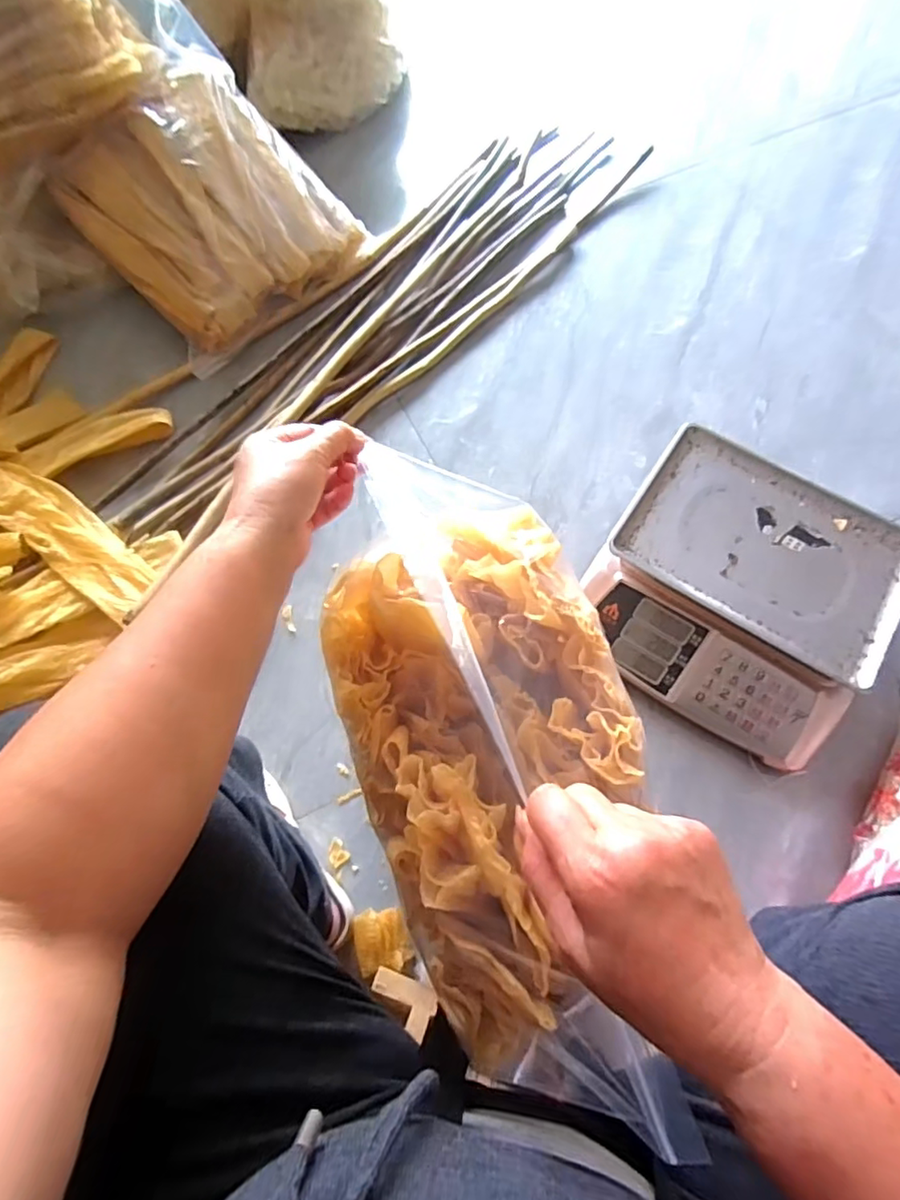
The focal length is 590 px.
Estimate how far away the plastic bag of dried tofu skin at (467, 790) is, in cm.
35.8
